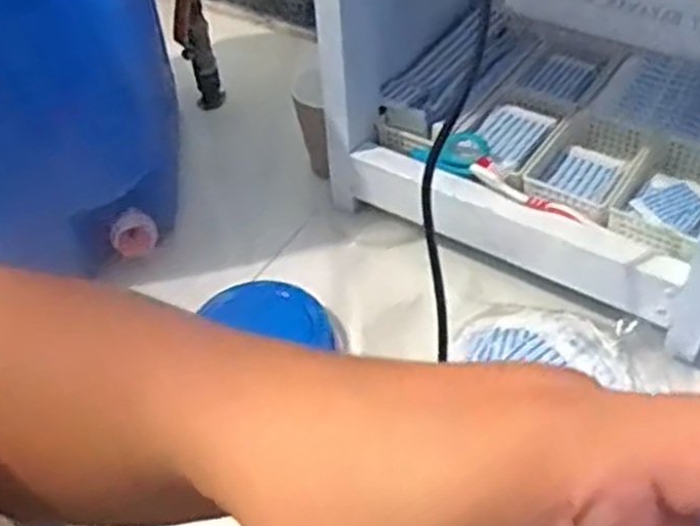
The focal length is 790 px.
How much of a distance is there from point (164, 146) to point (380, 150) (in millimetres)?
192

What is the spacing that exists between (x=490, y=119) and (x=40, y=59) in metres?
0.391

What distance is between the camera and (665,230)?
0.626m

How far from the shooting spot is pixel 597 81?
2.456 feet

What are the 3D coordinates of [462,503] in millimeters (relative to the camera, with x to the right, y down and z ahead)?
(24, 51, 174)

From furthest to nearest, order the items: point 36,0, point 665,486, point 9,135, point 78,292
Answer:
point 9,135
point 36,0
point 78,292
point 665,486

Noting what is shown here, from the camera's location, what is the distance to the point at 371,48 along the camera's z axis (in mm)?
754

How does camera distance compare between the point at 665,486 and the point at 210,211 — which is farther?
the point at 210,211

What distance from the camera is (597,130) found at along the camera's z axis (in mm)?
708

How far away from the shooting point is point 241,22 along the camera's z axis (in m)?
1.060

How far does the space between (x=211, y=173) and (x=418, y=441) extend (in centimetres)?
77.9

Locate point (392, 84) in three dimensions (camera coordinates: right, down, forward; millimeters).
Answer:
(40, -169, 739)

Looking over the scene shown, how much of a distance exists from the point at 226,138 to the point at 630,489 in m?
0.792

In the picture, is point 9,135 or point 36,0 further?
point 9,135

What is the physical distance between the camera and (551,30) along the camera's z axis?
0.848 metres

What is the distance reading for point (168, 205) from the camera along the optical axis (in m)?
0.733

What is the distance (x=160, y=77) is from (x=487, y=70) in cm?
31.3

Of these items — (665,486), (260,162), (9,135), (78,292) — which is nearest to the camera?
(665,486)

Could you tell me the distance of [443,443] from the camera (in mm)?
181

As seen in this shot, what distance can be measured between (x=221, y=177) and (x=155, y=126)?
0.803 ft

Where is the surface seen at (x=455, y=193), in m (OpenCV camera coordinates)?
(0.090, -0.060, 0.667)

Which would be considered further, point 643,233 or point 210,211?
point 210,211

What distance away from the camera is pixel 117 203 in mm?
704
